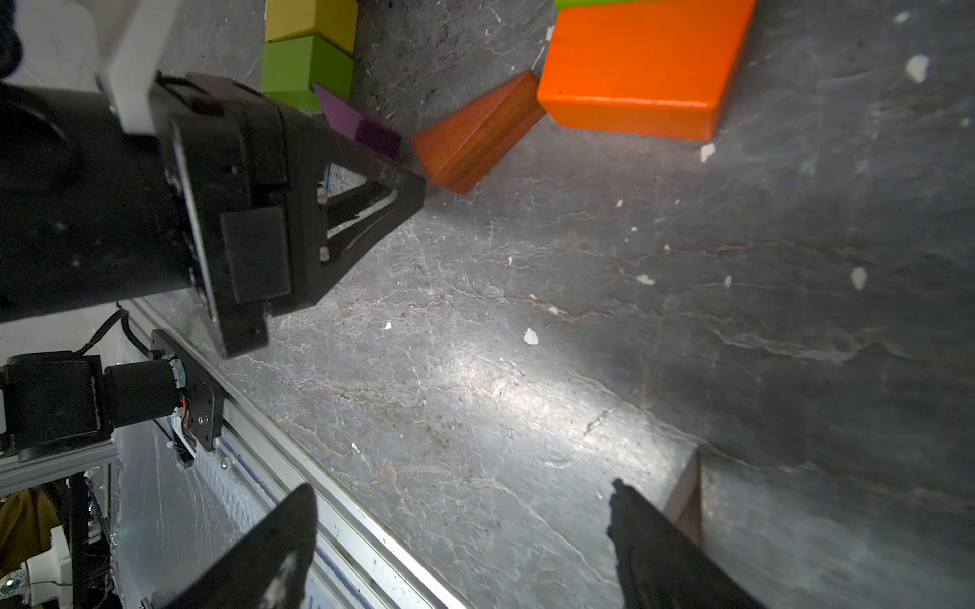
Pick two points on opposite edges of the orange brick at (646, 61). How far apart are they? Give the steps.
Actual size ≈ 6.0 cm
Endpoints: (549, 52), (735, 71)
Size in pixels = √((735 − 549)² + (71 − 52)²) = 187 px
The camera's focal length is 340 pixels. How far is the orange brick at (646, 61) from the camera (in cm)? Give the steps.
Distance = focal length × actual size ÷ size in pixels = 340 × 6.0 ÷ 187 = 10.9 cm
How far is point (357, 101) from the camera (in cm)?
22.9
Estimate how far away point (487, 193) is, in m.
0.178
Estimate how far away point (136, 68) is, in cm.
8.4
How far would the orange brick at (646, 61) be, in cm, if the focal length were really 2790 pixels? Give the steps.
Distance = focal length × actual size ÷ size in pixels = 2790 × 6.0 ÷ 187 = 89.5 cm
